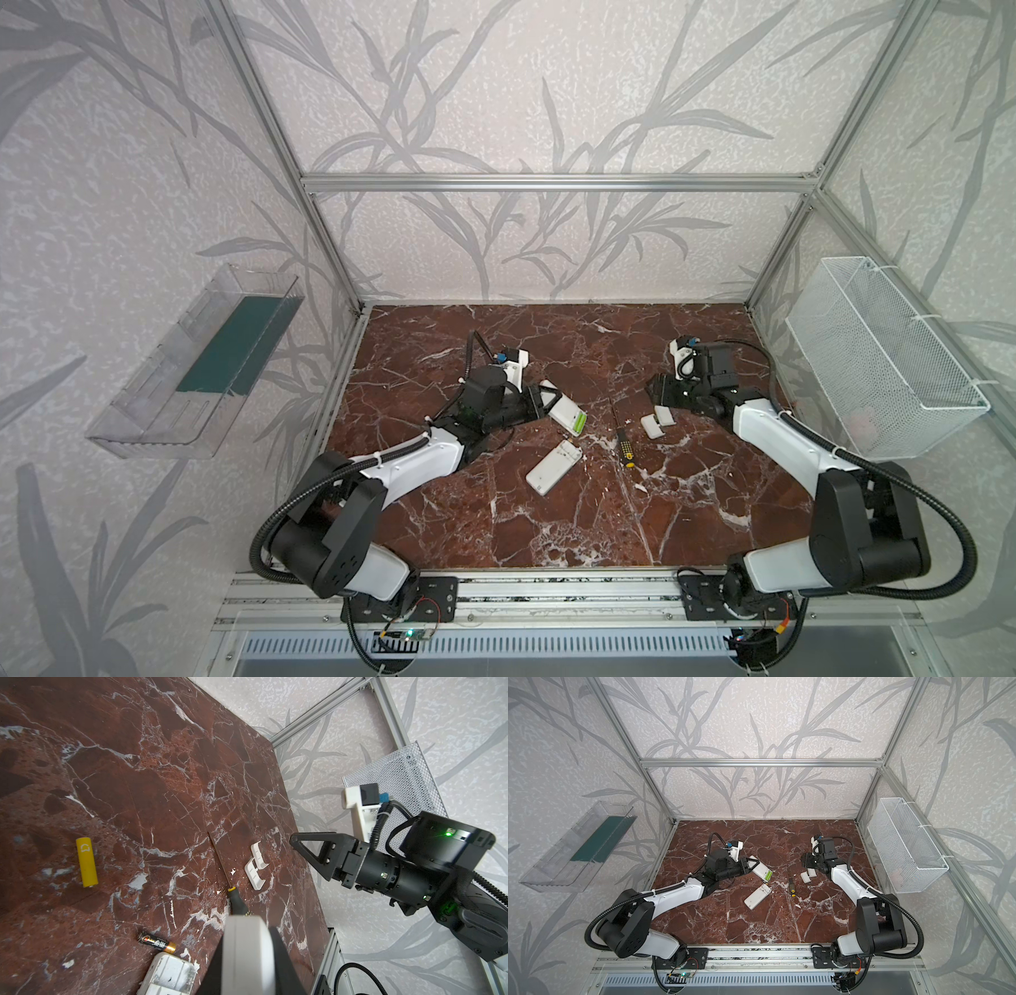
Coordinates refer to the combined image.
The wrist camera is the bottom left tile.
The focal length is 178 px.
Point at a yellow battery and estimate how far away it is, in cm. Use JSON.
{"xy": [87, 861], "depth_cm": 16.5}
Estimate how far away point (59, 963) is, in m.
0.141
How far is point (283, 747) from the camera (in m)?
0.735
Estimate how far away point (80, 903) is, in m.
0.160
